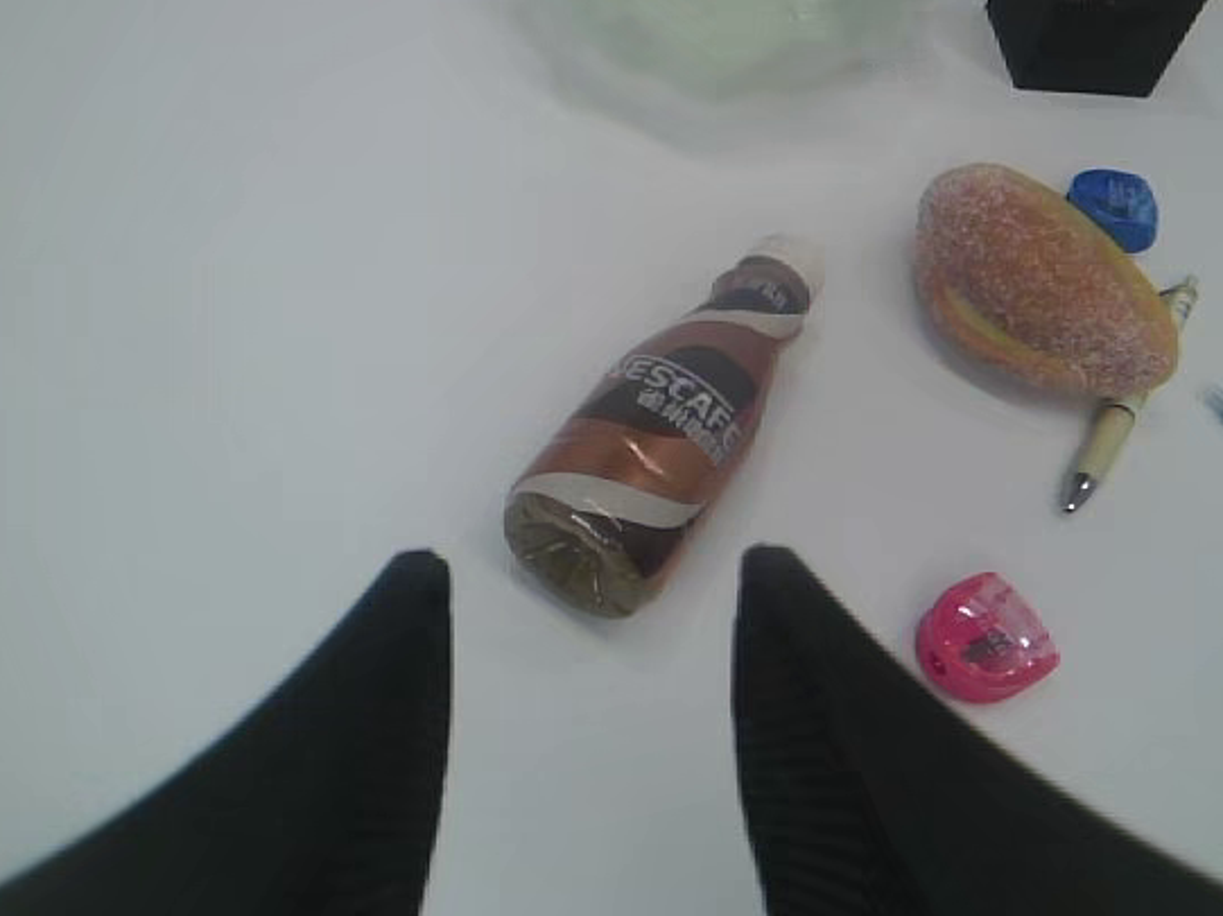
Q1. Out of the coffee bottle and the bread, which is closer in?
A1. The coffee bottle

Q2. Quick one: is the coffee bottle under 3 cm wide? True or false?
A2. False

